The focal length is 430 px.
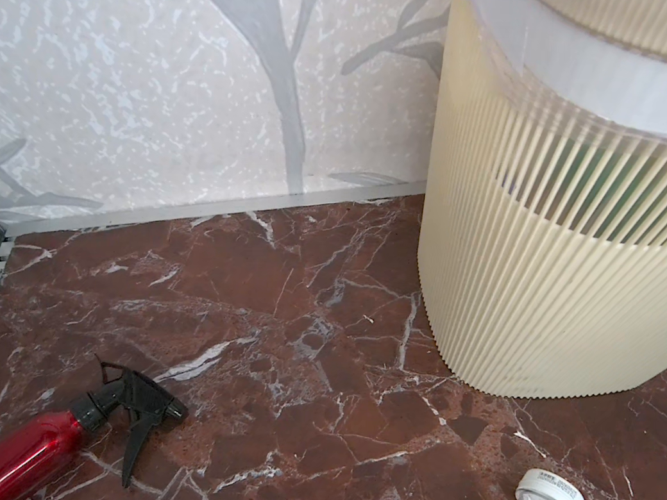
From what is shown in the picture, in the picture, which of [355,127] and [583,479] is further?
[355,127]

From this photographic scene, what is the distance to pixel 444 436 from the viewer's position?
351 millimetres

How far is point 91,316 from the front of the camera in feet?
1.383

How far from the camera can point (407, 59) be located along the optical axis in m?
0.470

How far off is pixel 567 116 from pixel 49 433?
0.384 metres

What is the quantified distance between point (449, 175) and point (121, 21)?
32.0cm

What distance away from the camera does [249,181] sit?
541mm

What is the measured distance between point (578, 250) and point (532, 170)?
0.149 feet

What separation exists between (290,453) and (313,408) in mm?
42

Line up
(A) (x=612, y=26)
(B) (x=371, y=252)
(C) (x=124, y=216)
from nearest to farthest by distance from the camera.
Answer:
1. (A) (x=612, y=26)
2. (B) (x=371, y=252)
3. (C) (x=124, y=216)

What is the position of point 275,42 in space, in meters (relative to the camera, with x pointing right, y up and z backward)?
(-0.058, 0.184, -0.437)

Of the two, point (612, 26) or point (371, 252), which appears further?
point (371, 252)

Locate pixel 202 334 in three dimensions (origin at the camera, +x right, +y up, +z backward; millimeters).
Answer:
(-130, -79, -410)

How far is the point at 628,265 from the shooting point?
226 mm

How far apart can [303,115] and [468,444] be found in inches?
13.90

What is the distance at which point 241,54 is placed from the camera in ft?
1.439

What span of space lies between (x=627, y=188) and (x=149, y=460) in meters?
0.362

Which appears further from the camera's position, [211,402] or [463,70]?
[211,402]

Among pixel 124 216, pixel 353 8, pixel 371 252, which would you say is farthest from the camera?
pixel 124 216

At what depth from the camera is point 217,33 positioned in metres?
0.423

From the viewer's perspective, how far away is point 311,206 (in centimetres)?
52.1

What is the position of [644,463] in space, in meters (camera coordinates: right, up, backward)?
(0.244, -0.158, -0.341)

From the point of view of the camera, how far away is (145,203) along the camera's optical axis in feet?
1.768
